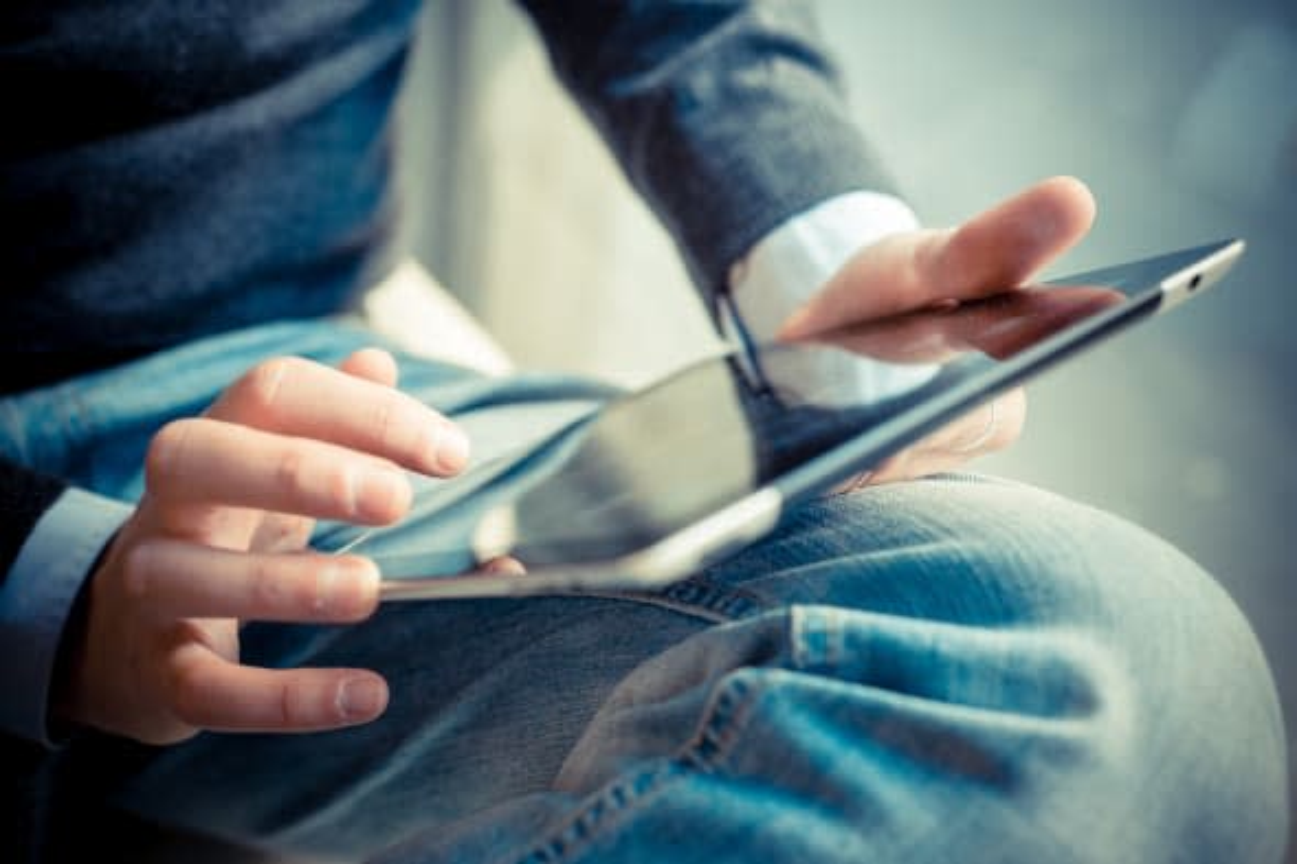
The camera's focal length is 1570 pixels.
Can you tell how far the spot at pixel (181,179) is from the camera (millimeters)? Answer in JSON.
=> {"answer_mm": 550}
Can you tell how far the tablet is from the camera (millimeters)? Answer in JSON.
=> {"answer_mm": 368}
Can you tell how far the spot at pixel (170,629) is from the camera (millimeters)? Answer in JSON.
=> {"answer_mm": 426}
